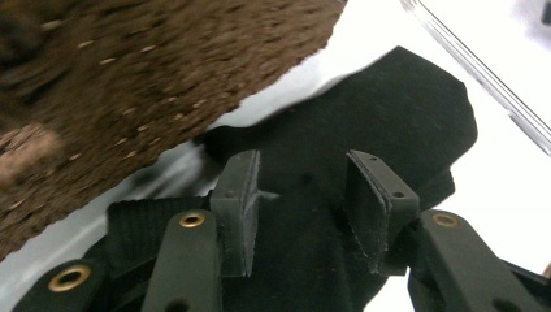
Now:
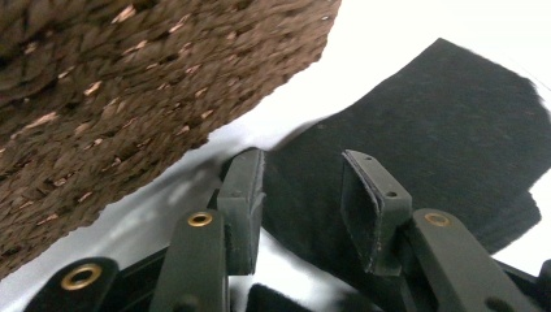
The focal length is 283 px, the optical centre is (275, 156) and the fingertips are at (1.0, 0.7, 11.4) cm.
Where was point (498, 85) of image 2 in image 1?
[440, 85]
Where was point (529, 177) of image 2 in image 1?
[449, 159]
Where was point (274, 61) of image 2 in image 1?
[294, 47]
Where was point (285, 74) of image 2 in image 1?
[298, 57]
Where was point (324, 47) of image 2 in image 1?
[329, 37]
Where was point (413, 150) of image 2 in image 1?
[368, 127]
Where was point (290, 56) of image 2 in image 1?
[305, 43]
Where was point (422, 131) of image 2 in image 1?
[376, 114]
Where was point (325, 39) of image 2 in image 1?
[331, 31]
